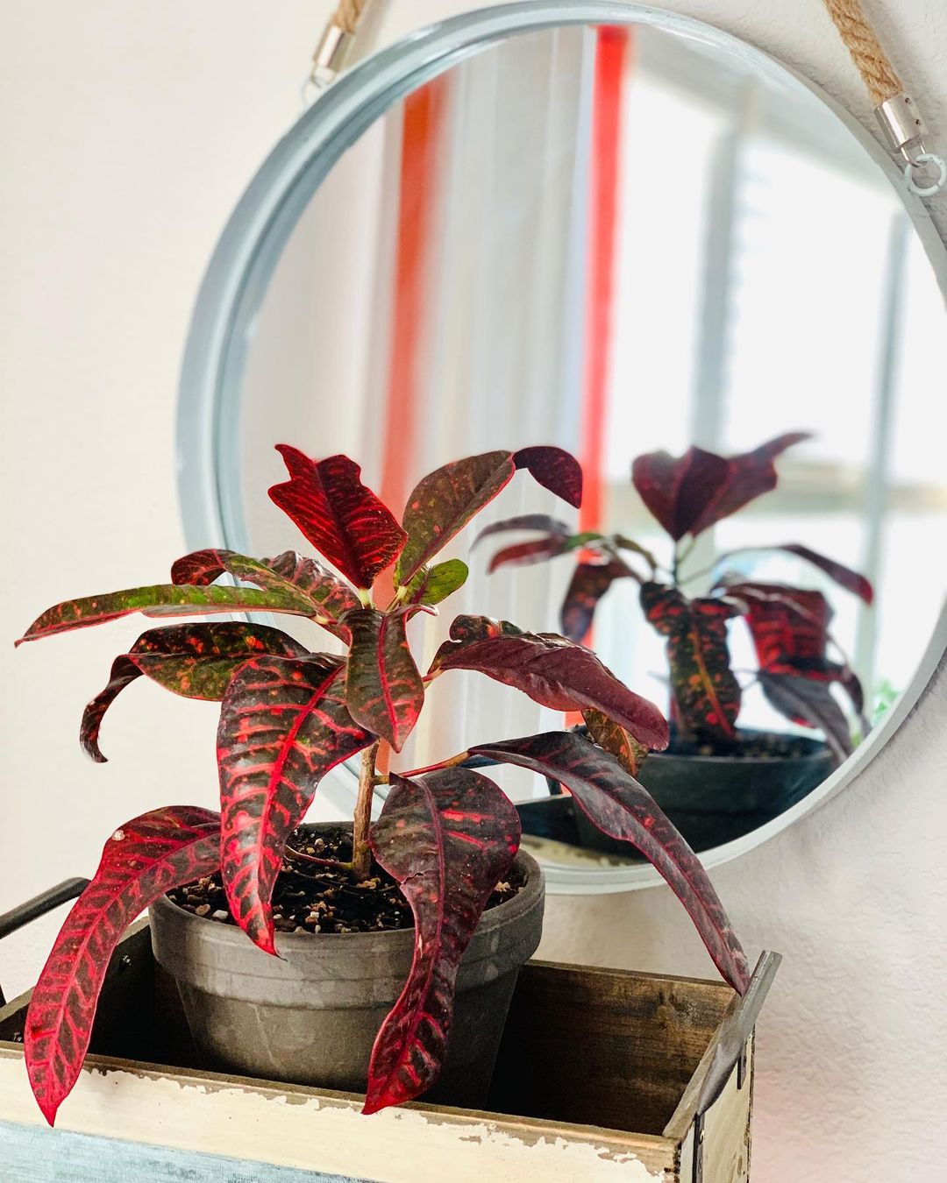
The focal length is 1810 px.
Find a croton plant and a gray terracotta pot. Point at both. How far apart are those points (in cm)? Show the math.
Croton plant: at (342, 724), depth ≈ 70.4 cm
Gray terracotta pot: at (338, 994), depth ≈ 72.3 cm
Difference in the image plane ≈ 11.0 cm
Depth difference = 72.3 − 70.4 = 1.9 cm
Total distance = √(difference in the image plane² + depth difference²) = √(11.0² + 1.9²) = 11.2 cm
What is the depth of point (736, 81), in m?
0.91
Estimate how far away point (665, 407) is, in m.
0.94
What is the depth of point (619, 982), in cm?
83.4
